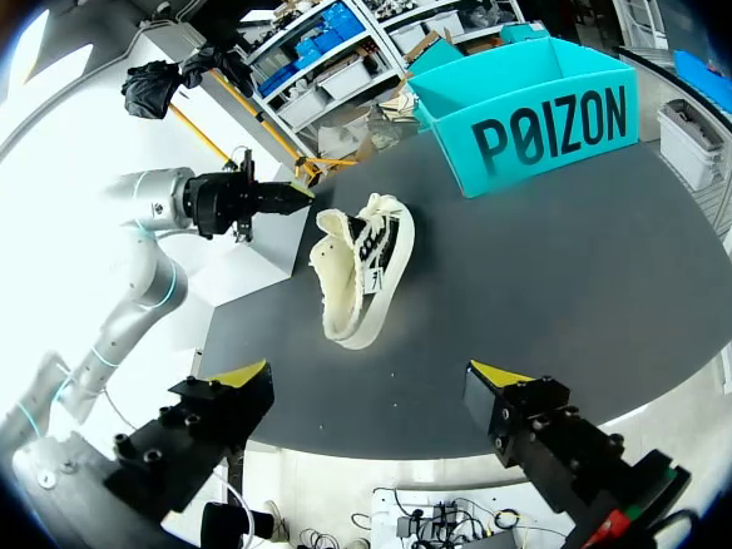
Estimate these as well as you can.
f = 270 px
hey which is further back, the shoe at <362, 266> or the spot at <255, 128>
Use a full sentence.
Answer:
In this photo, of the shoe at <362, 266> and the spot at <255, 128>, the more distant one is the spot at <255, 128>.
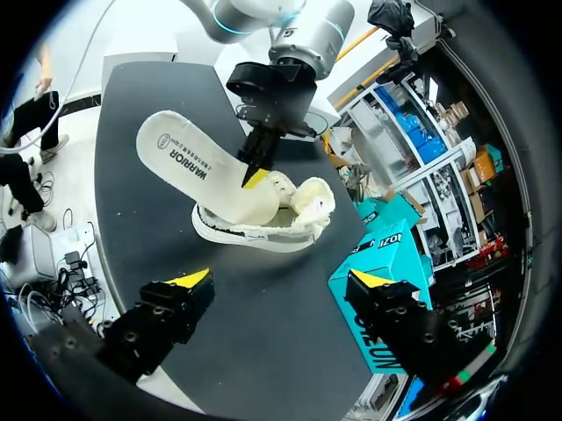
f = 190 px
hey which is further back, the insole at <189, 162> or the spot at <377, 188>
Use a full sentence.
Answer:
In this photo, of the insole at <189, 162> and the spot at <377, 188>, the more distant one is the spot at <377, 188>.
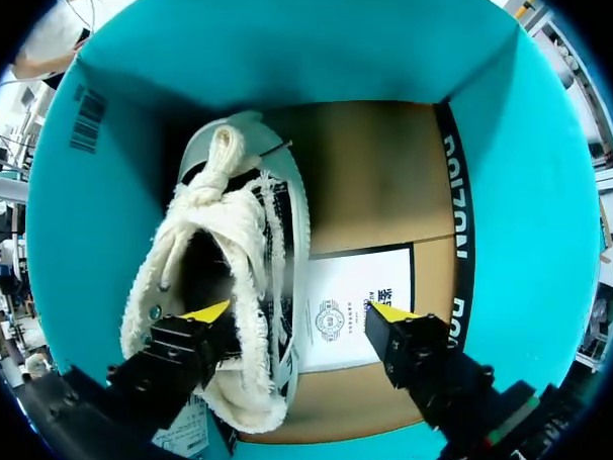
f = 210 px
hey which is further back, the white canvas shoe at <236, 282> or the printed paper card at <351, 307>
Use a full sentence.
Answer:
In this photo, of the white canvas shoe at <236, 282> and the printed paper card at <351, 307>, the more distant one is the printed paper card.
